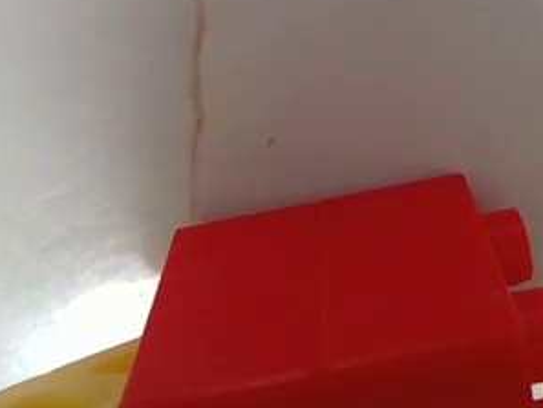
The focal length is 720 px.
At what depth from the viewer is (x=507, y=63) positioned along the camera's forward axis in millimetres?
83

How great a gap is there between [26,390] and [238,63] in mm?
42

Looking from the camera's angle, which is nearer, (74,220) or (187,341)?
(187,341)

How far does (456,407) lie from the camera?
0.070 m

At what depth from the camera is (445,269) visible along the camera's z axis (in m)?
0.076

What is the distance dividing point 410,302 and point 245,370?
0.017 m

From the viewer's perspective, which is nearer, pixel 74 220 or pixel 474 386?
pixel 474 386

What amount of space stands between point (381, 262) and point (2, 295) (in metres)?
0.058

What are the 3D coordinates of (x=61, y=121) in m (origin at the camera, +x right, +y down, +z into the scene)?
(-0.026, -0.011, 0.094)

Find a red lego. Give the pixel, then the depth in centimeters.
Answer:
(337, 385), 6.9 centimeters

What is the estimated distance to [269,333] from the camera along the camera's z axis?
7.5 centimetres

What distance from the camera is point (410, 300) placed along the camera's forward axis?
0.074 meters

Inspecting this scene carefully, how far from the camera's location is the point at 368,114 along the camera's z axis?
0.291ft

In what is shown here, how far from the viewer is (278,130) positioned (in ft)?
0.300

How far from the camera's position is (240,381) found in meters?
0.071

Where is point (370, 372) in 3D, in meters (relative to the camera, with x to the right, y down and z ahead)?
(0.009, 0.016, 0.069)
